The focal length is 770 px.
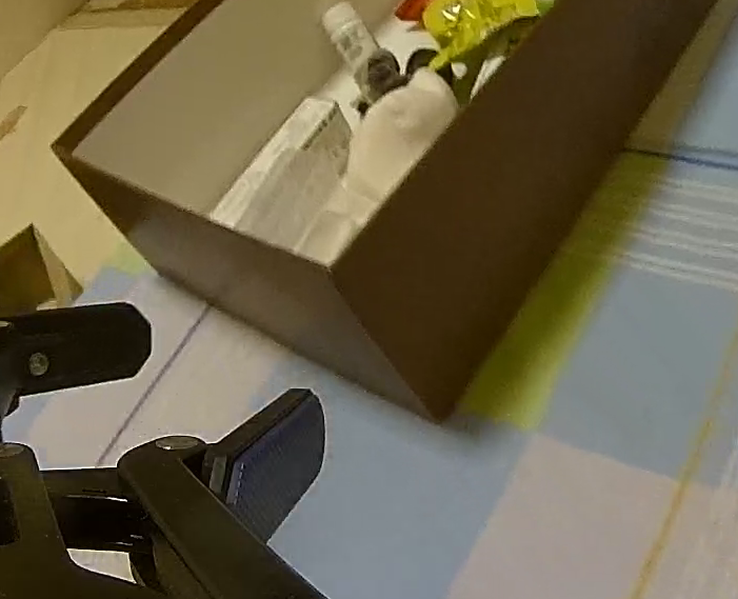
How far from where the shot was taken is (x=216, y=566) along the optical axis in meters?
0.073

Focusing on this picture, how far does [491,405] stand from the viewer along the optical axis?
0.349m

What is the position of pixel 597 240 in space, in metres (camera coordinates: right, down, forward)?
(0.114, -0.029, 0.381)

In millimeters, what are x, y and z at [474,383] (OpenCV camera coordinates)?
(48, 39, 359)

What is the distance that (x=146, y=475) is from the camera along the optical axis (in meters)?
0.092

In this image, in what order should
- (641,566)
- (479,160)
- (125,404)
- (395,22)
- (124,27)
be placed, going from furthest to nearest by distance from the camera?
(124,27), (395,22), (125,404), (479,160), (641,566)

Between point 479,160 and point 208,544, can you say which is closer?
point 208,544

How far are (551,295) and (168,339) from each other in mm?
227

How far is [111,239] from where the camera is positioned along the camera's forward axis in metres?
1.037

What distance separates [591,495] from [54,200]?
1073 millimetres

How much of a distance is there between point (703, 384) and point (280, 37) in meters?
0.355

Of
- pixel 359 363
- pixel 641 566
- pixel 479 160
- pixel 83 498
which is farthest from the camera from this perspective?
pixel 359 363

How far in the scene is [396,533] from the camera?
33.0 cm

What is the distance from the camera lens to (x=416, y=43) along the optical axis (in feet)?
1.757

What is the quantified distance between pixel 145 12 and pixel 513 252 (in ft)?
4.355

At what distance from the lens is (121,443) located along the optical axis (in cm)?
42.5

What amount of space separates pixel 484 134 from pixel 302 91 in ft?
0.872

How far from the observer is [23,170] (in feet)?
4.216

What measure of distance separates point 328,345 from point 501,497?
0.329ft

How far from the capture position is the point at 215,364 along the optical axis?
431 millimetres

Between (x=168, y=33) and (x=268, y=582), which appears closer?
(x=268, y=582)

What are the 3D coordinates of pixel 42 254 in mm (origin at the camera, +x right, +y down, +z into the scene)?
(-393, -44, 880)
